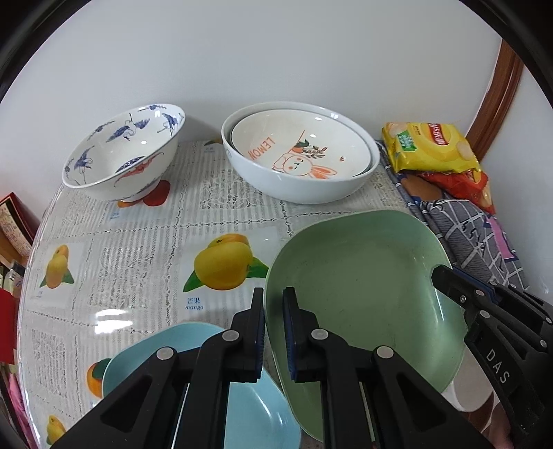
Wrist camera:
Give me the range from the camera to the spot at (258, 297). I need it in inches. approx. 4.2 in
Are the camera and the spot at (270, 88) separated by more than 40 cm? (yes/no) no
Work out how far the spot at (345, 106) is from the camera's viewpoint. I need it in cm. approx. 30.9 cm
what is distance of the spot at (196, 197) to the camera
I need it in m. approx. 0.247 m
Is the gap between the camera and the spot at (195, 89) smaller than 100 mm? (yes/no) no
